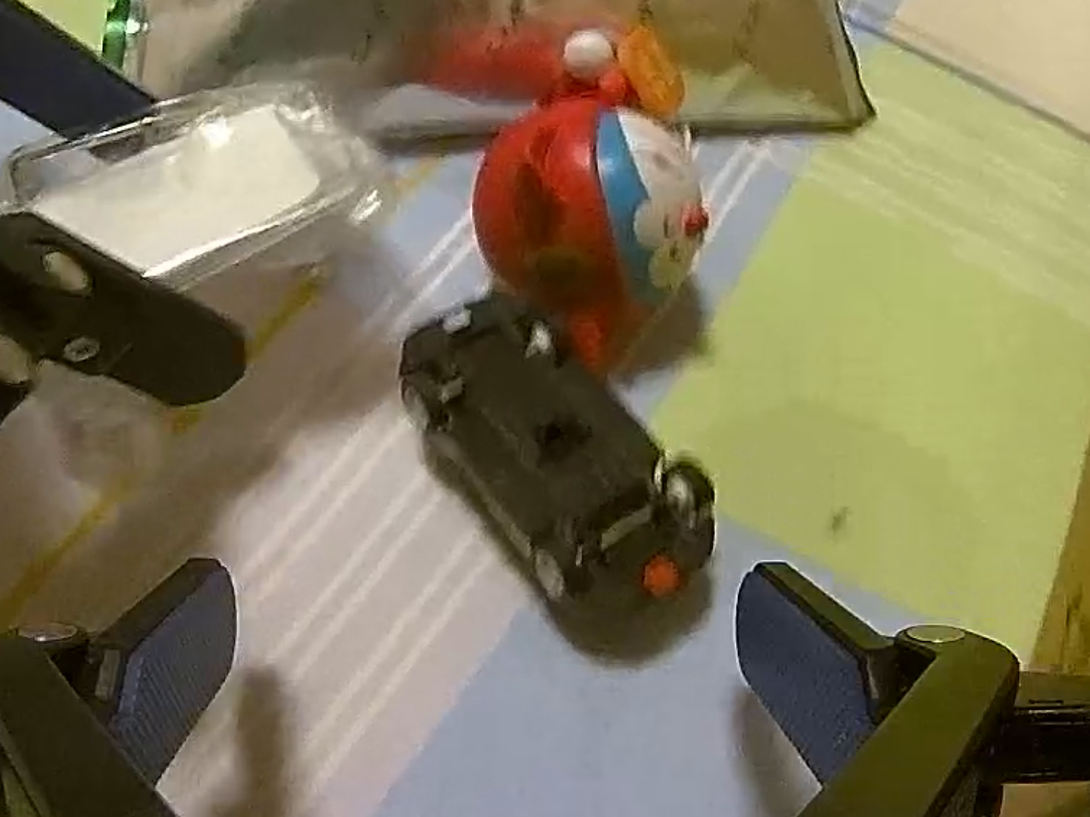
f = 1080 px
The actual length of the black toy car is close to seven centimetres.
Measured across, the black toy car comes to three centimetres.
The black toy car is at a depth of nineteen centimetres.
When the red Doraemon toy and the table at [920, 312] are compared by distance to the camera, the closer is the red Doraemon toy.
